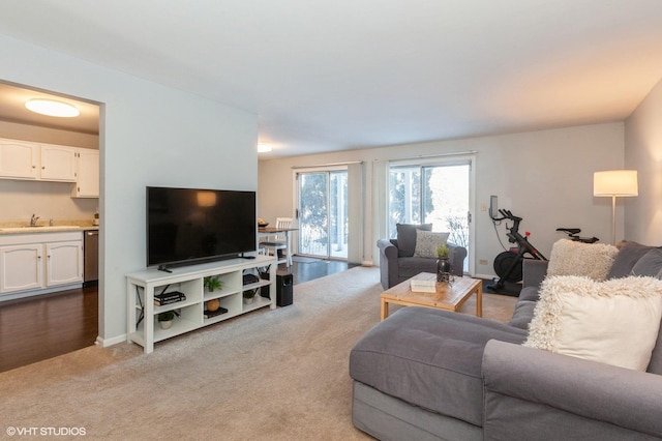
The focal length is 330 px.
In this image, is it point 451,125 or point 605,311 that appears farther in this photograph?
point 451,125

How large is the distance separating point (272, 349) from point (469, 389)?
1.77 meters

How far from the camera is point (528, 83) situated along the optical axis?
3109 millimetres

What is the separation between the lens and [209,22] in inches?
82.7

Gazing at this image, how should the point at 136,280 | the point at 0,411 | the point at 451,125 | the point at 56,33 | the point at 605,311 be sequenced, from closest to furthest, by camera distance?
the point at 605,311 → the point at 0,411 → the point at 56,33 → the point at 136,280 → the point at 451,125

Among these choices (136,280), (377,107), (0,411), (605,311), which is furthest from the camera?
(377,107)

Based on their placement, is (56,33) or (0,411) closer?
(0,411)

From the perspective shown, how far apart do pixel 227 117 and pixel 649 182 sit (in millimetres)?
4542

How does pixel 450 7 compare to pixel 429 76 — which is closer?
pixel 450 7

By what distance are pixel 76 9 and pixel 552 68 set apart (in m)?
3.52

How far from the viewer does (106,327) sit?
2.83 metres

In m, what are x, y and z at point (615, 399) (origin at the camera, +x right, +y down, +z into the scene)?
(0.90, 0.57, 1.04)

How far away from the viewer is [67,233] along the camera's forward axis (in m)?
4.54

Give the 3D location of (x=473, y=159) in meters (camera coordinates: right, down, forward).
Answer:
(2.40, -1.02, 5.53)

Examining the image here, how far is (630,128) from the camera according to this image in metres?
4.16

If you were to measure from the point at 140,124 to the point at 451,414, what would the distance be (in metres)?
3.28

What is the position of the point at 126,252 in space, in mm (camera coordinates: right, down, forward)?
(-1849, 286, 2973)

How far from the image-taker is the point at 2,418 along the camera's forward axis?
6.06 ft

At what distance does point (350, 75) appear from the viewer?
294 centimetres

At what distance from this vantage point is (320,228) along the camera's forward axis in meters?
7.45

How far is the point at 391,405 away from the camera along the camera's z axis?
1.61 metres

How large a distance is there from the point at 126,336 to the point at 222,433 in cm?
176

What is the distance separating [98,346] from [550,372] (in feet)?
10.7
